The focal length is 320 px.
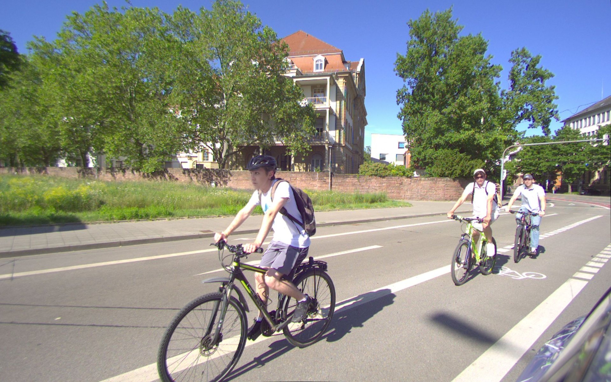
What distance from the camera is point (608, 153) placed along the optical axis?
57.0 m

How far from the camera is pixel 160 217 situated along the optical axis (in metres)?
11.2

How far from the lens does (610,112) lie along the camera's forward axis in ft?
231

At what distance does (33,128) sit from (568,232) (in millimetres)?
46746

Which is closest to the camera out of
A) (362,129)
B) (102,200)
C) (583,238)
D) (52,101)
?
(583,238)

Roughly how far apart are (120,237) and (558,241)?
1227cm

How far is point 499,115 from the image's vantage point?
113 ft

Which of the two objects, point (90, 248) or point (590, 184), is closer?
point (90, 248)

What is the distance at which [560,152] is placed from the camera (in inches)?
2911

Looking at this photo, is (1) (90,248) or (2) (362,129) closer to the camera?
(1) (90,248)

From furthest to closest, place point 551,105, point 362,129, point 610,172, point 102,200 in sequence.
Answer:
1. point 610,172
2. point 362,129
3. point 551,105
4. point 102,200

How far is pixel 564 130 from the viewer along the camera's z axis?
74.8 metres

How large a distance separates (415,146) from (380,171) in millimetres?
28448

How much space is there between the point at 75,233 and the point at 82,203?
142 inches

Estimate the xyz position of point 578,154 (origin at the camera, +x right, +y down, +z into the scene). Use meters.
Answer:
(61.37, -6.91, 69.94)

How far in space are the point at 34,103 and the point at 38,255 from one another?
37509 mm

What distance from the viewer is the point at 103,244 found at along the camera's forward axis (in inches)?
297

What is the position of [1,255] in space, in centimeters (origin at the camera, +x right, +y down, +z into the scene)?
(-607, 133, 639)

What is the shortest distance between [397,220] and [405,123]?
92.6 ft

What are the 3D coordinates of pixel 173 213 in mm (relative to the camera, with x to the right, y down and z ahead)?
(-4765, 934, 11779)

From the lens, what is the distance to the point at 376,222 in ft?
44.0

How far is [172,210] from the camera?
475 inches

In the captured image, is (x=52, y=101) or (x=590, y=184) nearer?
(x=52, y=101)
